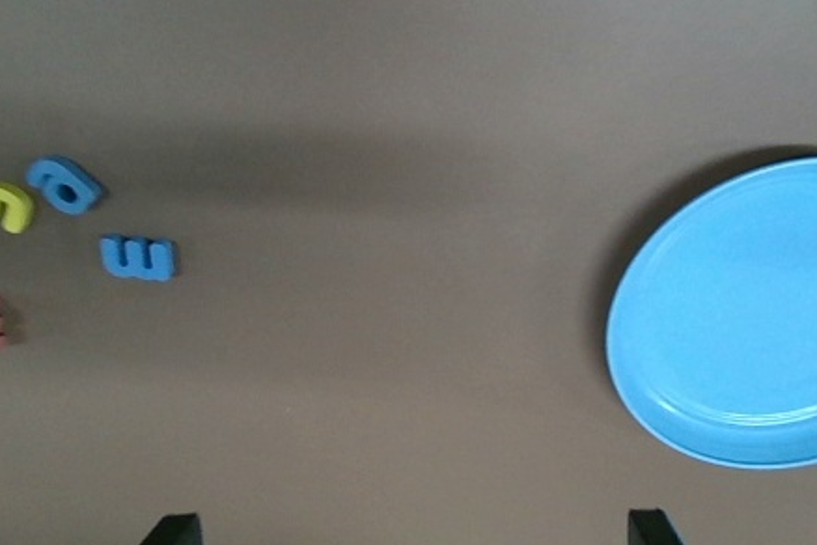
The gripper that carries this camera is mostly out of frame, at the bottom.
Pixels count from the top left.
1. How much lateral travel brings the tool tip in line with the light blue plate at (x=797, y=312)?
Right by 7.8 in.
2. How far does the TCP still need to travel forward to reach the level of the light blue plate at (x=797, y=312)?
Around 9.4 in.
